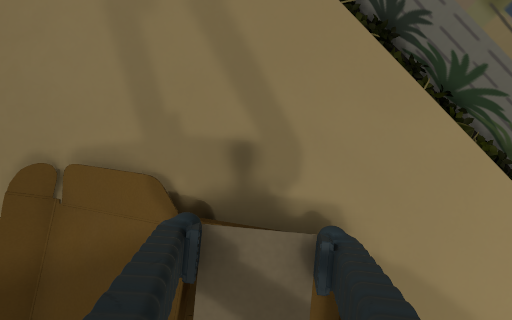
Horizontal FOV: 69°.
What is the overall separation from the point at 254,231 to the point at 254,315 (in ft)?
0.21

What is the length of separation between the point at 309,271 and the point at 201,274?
8.4cm

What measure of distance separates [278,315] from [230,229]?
76mm

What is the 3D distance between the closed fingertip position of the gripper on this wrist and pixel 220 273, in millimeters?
34

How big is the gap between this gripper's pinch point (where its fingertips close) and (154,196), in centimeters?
12.2

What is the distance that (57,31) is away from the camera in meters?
0.43

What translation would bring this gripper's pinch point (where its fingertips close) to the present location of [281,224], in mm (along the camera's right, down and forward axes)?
(26, -2, 109)

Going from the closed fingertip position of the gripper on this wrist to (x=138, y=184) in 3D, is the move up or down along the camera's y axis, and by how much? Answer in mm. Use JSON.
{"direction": "up", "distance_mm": 48}

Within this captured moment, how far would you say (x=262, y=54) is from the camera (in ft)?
1.39

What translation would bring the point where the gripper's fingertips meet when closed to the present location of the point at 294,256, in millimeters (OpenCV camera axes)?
(29, 4, -2)

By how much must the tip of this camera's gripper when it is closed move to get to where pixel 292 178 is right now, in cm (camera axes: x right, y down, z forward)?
(3.8, -5.1, 11.4)

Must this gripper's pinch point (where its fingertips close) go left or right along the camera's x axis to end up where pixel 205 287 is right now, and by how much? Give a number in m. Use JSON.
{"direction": "left", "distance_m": 0.041}

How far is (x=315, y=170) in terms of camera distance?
0.41 meters

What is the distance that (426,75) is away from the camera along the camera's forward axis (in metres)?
0.90

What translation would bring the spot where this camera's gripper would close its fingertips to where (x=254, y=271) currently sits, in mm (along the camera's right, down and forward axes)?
(-2, 15, -2)

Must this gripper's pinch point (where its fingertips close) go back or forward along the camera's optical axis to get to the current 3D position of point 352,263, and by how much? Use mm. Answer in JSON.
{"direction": "back", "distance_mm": 79}

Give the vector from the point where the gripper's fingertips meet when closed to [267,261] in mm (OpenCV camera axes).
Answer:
(8, 8, -2)

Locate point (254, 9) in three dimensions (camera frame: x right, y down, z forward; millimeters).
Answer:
(-2, -172, 430)

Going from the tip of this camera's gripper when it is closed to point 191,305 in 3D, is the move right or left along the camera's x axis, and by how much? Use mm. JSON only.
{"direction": "left", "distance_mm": 69}

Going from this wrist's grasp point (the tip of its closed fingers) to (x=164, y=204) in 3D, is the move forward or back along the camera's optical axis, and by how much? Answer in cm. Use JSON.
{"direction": "forward", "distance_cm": 6.1}
